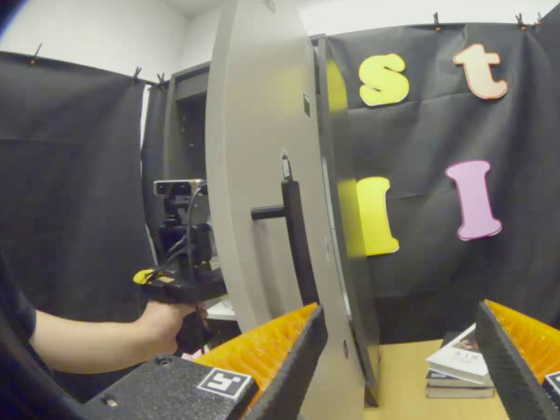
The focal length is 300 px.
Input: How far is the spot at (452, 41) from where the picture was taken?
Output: Approx. 31.9 in
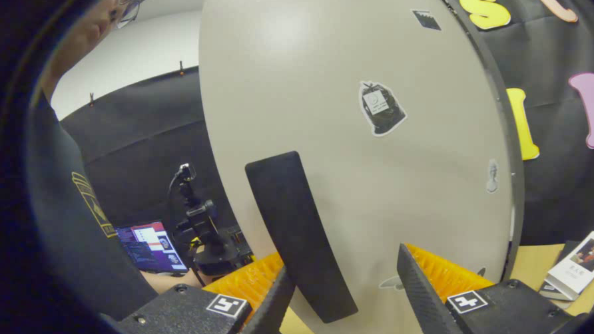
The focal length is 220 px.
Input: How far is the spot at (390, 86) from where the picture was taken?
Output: Approx. 6.1 in
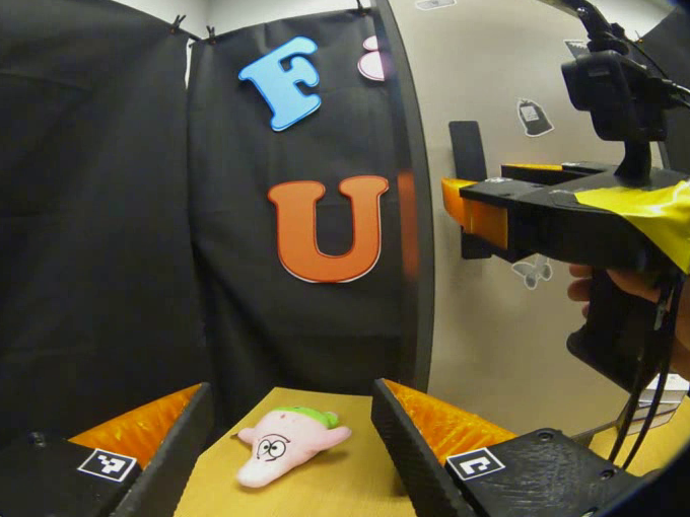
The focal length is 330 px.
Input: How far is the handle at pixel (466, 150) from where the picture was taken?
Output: Approx. 10.3 in
